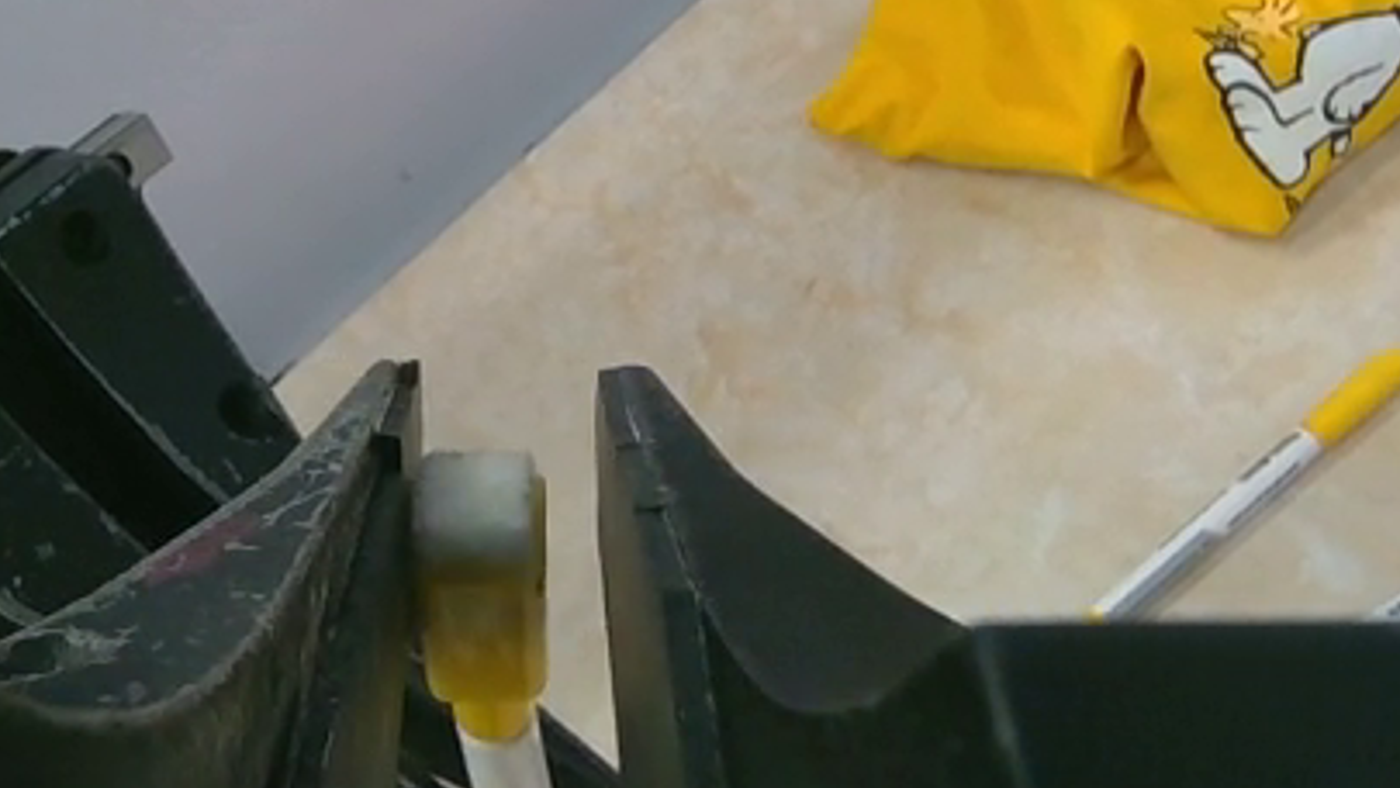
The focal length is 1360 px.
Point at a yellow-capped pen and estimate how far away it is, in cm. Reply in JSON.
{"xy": [475, 502], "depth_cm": 12.3}
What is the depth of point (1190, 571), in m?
0.45
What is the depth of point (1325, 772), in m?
0.03
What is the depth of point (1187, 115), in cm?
48.0
